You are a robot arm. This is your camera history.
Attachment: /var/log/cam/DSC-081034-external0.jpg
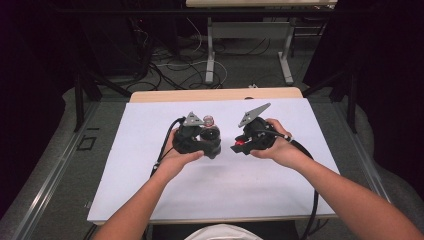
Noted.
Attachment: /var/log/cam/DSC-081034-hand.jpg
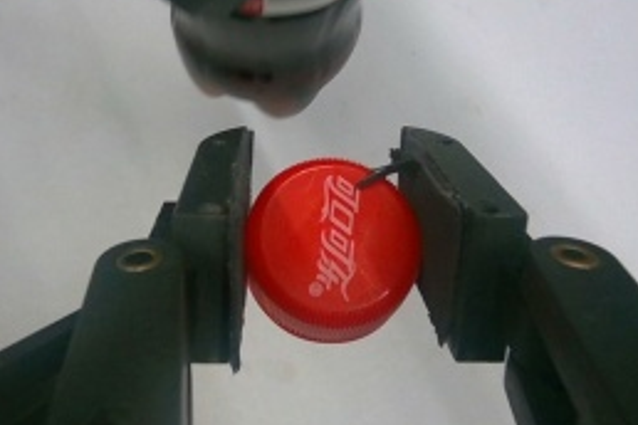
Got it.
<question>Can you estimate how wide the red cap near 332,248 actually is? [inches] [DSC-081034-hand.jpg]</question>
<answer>1.0</answer>
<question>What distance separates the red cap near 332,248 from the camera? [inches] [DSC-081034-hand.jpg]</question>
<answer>3.0</answer>
